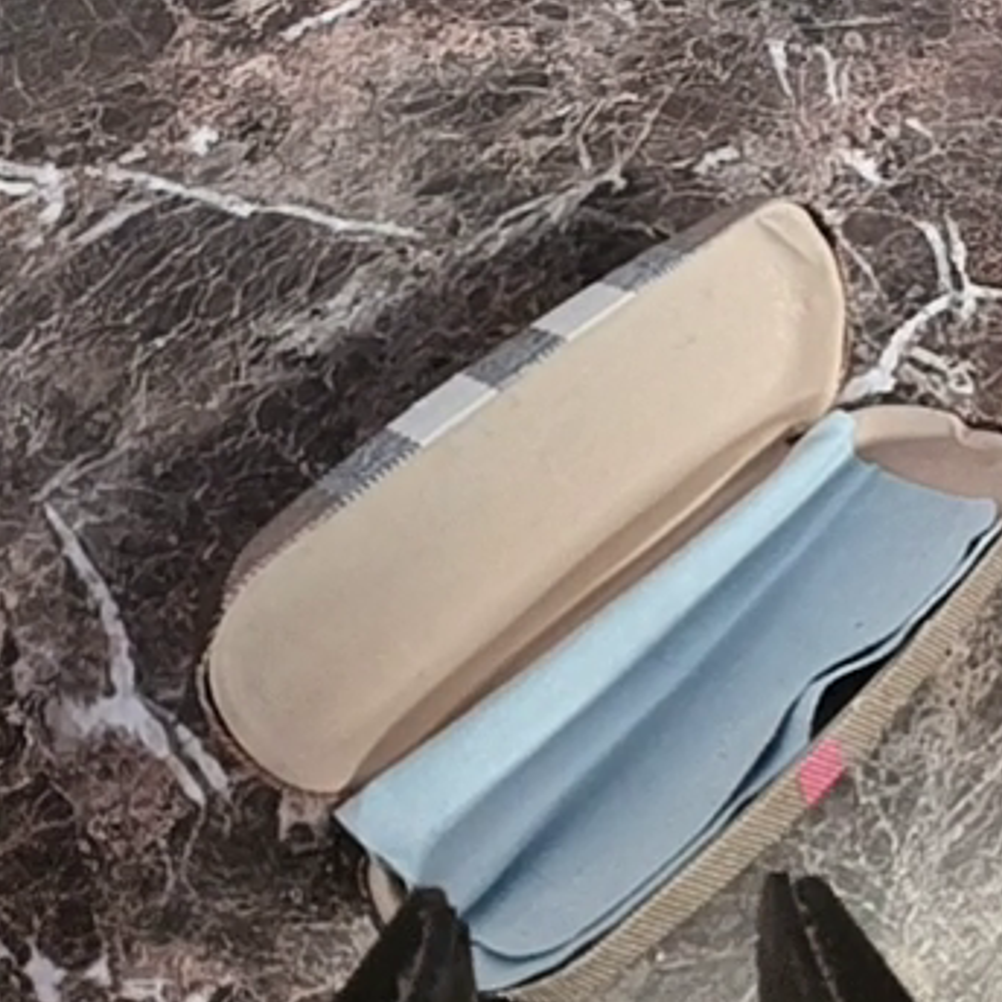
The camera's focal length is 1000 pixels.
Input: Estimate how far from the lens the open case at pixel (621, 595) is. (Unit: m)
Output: Its depth is about 0.194 metres.
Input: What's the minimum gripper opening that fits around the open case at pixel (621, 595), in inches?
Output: It measures about 3.7 inches.
